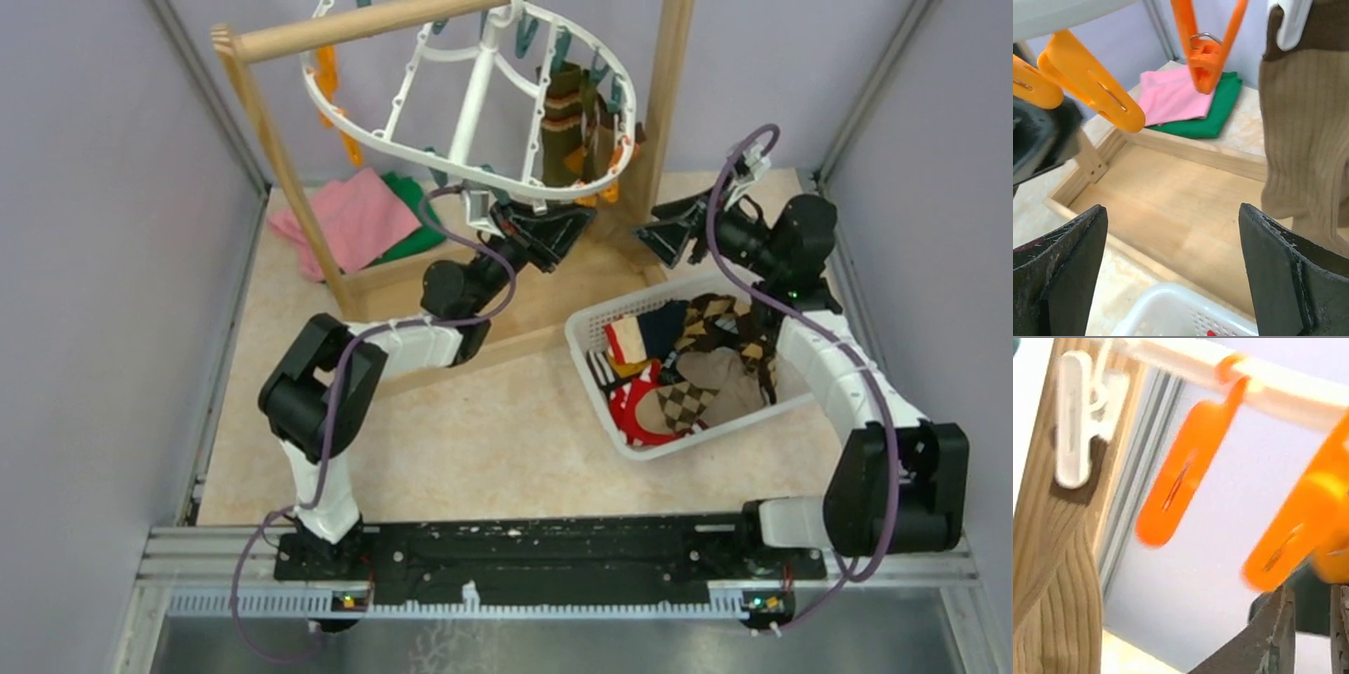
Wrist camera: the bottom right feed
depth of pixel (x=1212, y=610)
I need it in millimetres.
Judging by eye, pixel (x=1212, y=610) is 781 mm from the camera.
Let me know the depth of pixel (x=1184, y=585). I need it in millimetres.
From the viewpoint of this photo, pixel (x=1184, y=585) is 800 mm away.
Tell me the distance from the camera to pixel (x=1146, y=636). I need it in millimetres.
The depth of pixel (x=1146, y=636) is 836 mm.
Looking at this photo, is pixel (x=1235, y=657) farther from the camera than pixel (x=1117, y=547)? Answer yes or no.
no
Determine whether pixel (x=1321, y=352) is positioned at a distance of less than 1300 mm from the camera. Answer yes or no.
yes
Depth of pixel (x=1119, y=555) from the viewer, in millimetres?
In this image, the depth of pixel (x=1119, y=555) is roughly 846 mm.
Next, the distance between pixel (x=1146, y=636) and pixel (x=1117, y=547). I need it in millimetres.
From pixel (x=1146, y=636) to pixel (x=1117, y=547) it is 147 mm.
